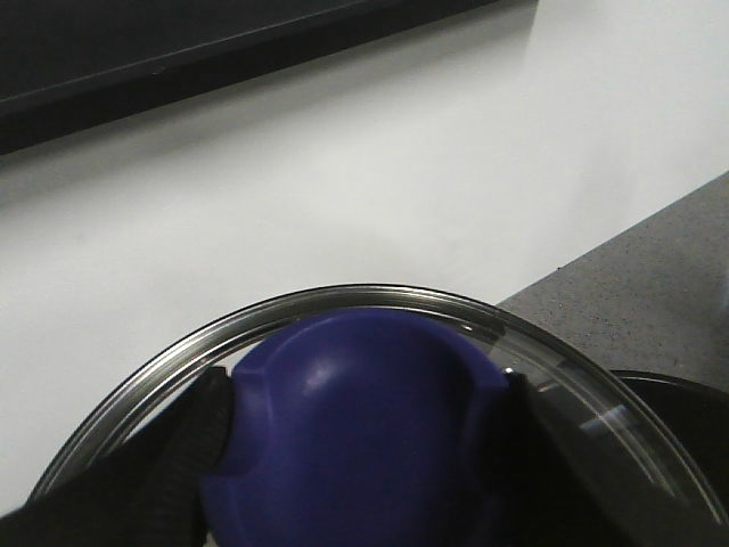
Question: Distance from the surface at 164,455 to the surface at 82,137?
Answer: The straight-line distance between the surface at 82,137 and the surface at 164,455 is 26.5 cm.

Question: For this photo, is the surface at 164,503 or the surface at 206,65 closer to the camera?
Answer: Of the surface at 164,503 and the surface at 206,65, the one in front from the camera's view is the surface at 164,503.

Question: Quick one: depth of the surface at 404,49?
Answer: The surface at 404,49 appears at a camera distance of 38.3 cm.

